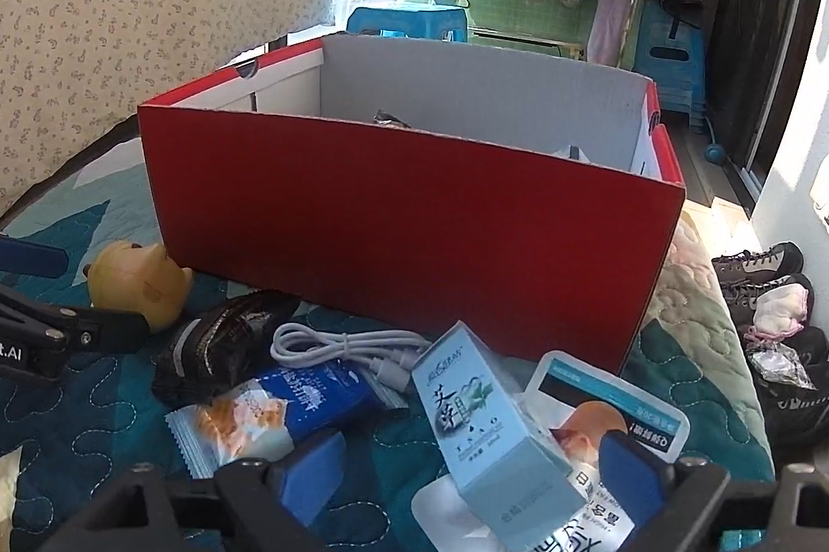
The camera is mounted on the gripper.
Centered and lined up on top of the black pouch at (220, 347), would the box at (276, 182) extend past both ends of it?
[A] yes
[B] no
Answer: [A] yes
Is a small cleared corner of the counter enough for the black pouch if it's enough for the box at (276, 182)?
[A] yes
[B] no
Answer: [A] yes
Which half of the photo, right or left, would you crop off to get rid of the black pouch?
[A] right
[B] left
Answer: [B] left
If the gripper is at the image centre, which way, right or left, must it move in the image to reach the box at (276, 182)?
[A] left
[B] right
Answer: [A] left
